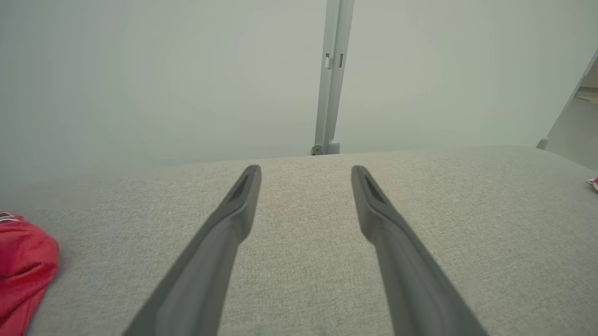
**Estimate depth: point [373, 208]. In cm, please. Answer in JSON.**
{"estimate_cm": 7.9}

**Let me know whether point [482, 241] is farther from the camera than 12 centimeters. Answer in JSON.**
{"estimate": true}

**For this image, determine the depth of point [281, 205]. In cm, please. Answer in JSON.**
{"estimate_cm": 27.6}

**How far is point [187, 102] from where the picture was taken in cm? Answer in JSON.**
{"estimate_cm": 57.7}

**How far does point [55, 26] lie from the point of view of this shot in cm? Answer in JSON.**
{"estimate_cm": 44.5}

